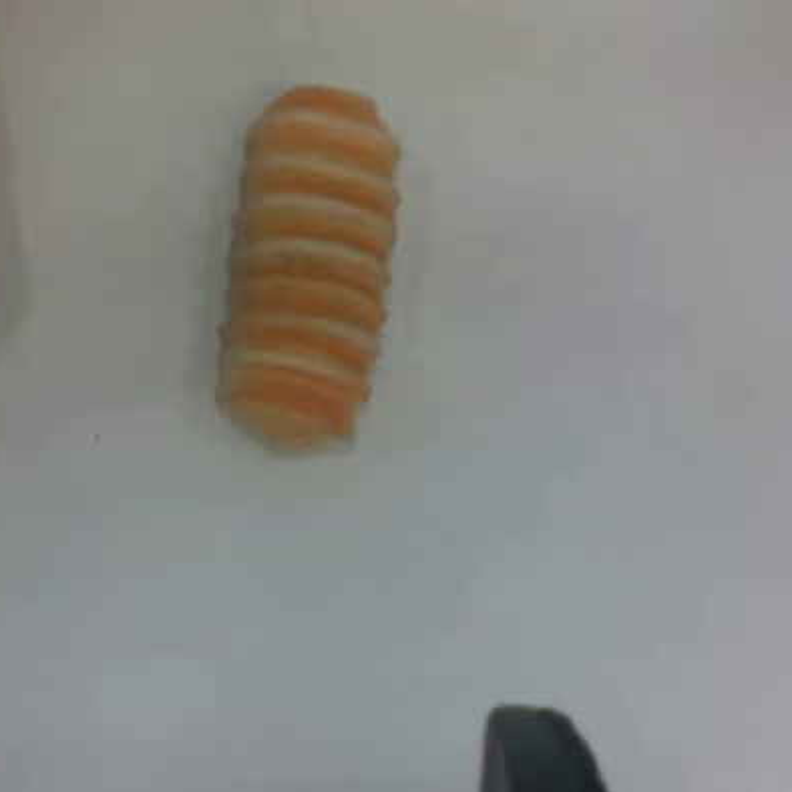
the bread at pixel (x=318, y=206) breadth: 0.060 meters
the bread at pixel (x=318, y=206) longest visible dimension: 0.143 meters
